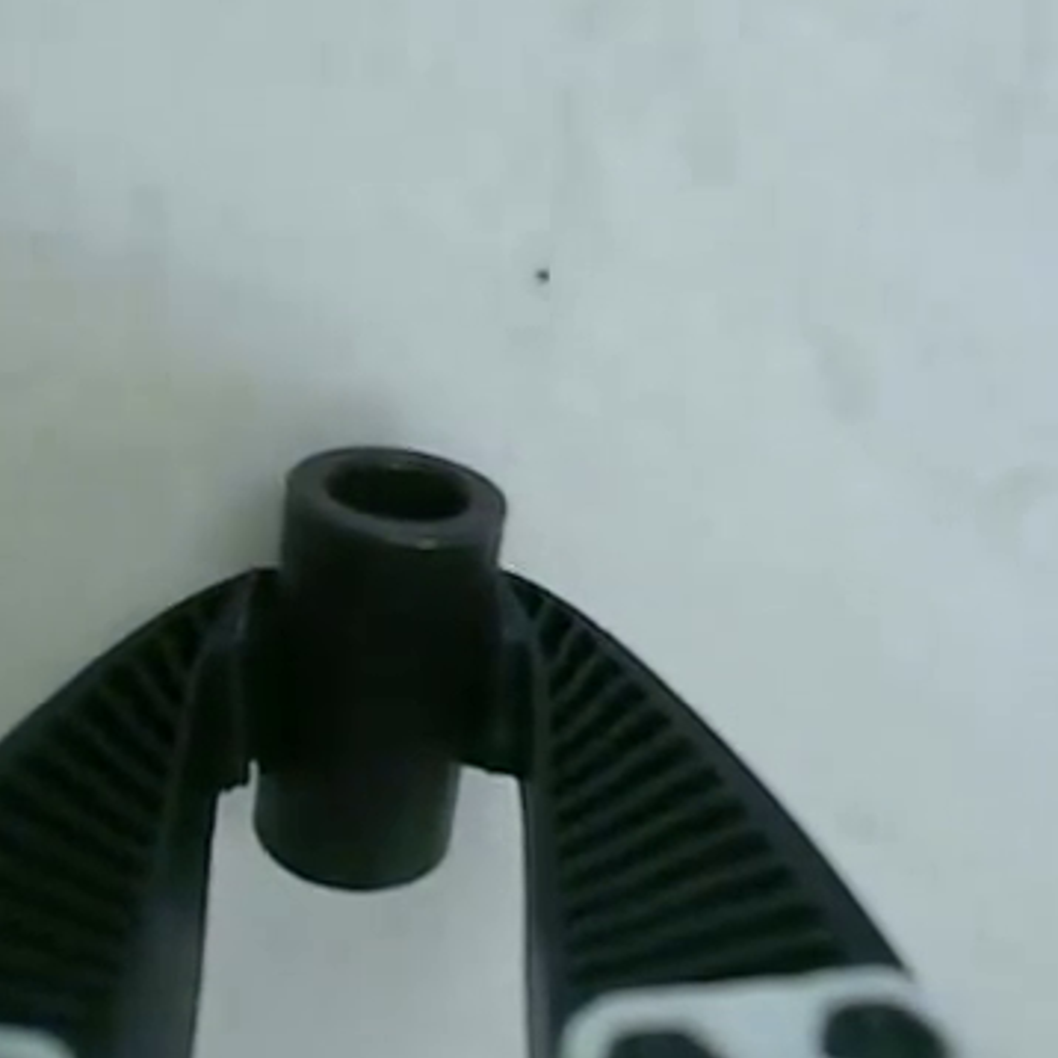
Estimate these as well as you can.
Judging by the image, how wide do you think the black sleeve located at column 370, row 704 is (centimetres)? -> Maybe 2.5 centimetres.
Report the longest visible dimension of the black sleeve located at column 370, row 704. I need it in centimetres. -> I'd say 4.0 centimetres.
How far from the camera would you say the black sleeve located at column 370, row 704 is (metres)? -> Depth: 0.114 metres.
